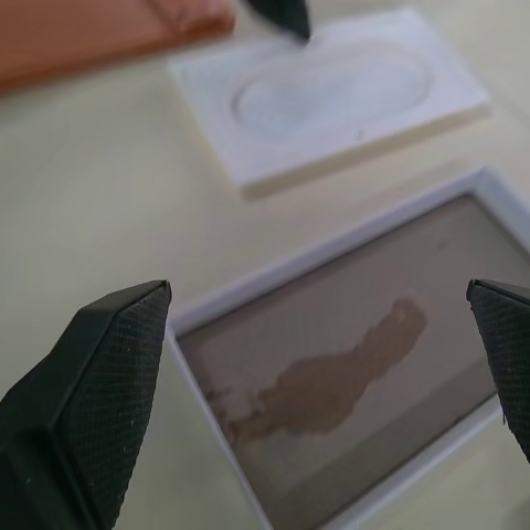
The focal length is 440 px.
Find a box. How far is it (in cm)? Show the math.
Pixel: (399, 341)
Edge pixels: (346, 231), (459, 447)
Span in pixels = sqrt((459 - 346)^2 + (447 - 231)^2) = 244 px
Physical span: about 9.2 cm
Distance from the camera = focal length * physical span / span in pixels = 440 * 9.2 / 244 = 16.6 cm
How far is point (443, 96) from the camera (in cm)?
24.5
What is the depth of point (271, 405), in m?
0.153
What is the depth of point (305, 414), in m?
0.153
